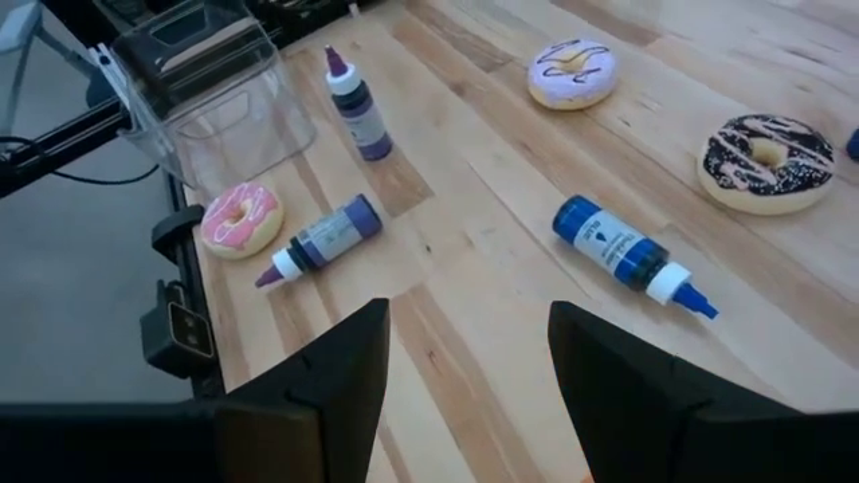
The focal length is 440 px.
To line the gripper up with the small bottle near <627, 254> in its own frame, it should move 121 mm to the right and 52 mm down.
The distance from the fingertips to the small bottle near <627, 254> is 217 mm.
